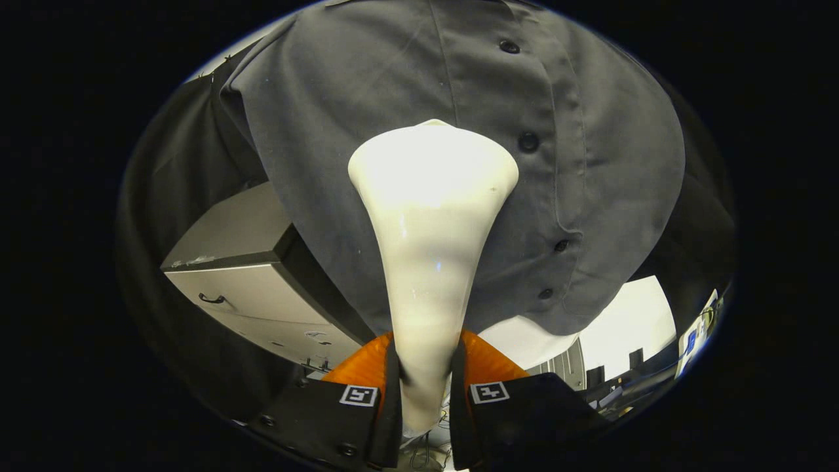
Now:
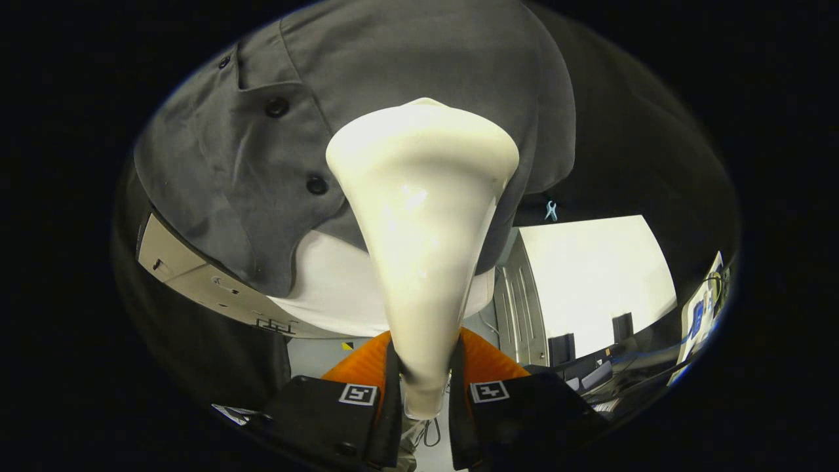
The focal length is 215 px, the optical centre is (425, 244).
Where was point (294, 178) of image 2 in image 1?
[548, 289]
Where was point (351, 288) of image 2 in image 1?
[505, 348]
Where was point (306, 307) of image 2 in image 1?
hidden
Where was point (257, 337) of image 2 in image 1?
[281, 364]
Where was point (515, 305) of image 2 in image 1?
hidden
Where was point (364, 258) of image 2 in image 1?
[536, 329]
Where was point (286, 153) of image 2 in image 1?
[557, 276]
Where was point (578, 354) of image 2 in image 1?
[607, 381]
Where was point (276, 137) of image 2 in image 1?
[559, 266]
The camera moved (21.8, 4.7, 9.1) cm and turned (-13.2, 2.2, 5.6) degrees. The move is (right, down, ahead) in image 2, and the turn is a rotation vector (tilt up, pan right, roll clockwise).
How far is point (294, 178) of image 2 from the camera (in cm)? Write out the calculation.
In image 1: (548, 289)
Lens distortion: too large to triangulate
Depth ≈ 12.1 cm
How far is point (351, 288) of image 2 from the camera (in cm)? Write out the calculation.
In image 1: (505, 348)
Lens distortion: too large to triangulate
Depth ≈ 23.5 cm
